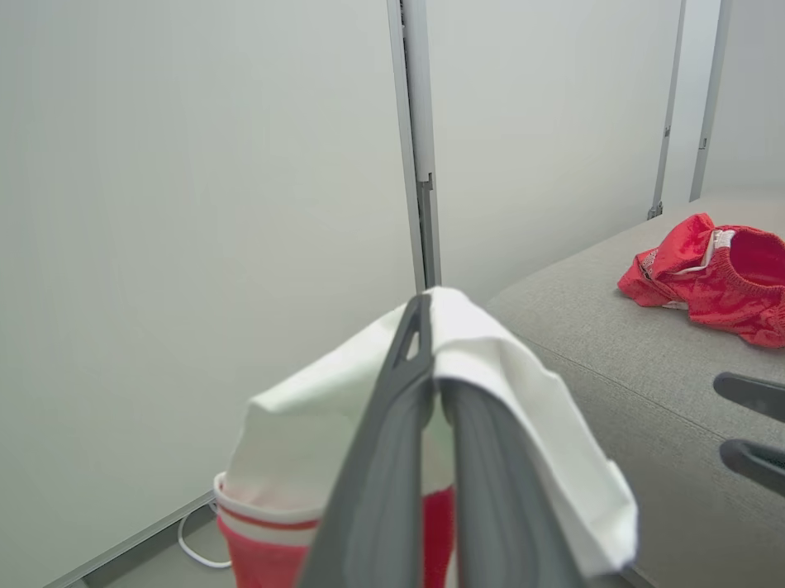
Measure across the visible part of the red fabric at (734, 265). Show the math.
Actual span: about 12.4 cm
Edges: (713, 327), (748, 227)
Span in pixels = sqrt((748 - 713)^2 + (327 - 227)^2) = 106 px
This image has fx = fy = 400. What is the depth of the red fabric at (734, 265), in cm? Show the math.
Distance from the camera = focal length * actual span / span in pixels = 400 * 12.4 / 106 = 46.8 cm
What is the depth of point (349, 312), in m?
0.748
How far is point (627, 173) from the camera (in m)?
1.257
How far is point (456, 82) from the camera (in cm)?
74.7
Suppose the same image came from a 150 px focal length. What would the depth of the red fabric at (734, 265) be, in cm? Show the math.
Distance from the camera = focal length * actual span / span in pixels = 150 * 12.4 / 106 = 17.5 cm
